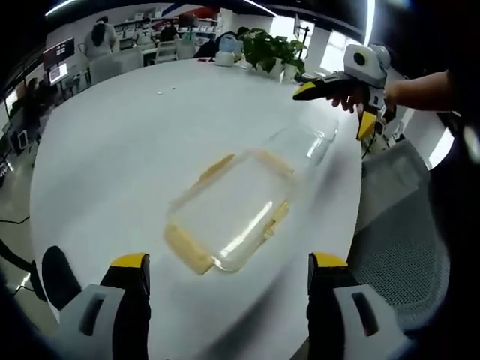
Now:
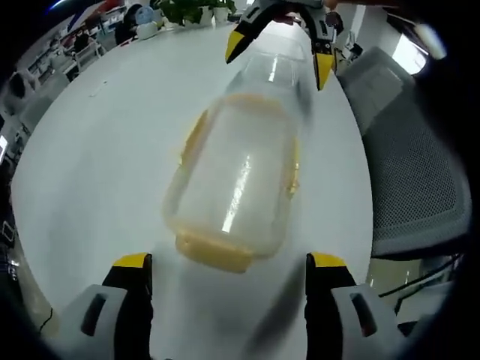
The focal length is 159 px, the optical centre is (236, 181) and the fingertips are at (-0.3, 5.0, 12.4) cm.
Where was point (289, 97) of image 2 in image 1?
[306, 172]
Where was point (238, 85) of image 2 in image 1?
[270, 144]
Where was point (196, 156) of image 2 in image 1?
[209, 183]
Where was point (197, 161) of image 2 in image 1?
[209, 187]
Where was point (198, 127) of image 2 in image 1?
[222, 162]
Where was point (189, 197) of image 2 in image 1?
[190, 206]
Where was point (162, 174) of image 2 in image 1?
[181, 181]
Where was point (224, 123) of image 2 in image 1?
[241, 170]
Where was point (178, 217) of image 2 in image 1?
[175, 215]
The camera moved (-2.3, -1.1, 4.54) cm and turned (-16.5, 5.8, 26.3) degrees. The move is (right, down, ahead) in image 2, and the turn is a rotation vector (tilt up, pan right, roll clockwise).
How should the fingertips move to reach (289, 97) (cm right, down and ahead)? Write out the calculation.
Same point in image 1: (306, 172)
Lens distortion: too large to triangulate
Depth ≈ 21.1 cm
Right of the camera ≈ 8.2 cm
Down from the camera ≈ -13.0 cm
Offset = (right, down, depth) − fingertips = (8.2, -13.0, 21.1) − (-0.3, 5.0, 12.4) = (8.5, -18.0, 8.7) cm
Between the fingers? no
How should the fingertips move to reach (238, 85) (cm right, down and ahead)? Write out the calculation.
Same point in image 1: (270, 144)
Lens distortion: noticeable, but triangulation still works here
With the camera's turn undone = (270, 144) rotated by (16.5, -5.8, -26.3) degrees = (224, 84)
Shift in x = 224 − 238 = -14 px
Pixels from centre = 224 − 236 = -12 px
Depth = (focal length × move right − pixels from centre × move ahead) ÷ shift = (159 × (-2.3) − (-12) × 4.54) ÷ (-14) = (-365.7 − (-54.48)) ÷ (-14) = -311.22 ÷ (-14) = 22.2 cm
Right of the camera ≈ 0.2 cm
Down from the camera ≈ -15.4 cm
Offset = (right, down, depth) − fingertips = (0.2, -15.4, 22.2) − (-0.3, 5.0, 12.4) = (0.5, -20.4, 9.8) cm
Between the fingers? no
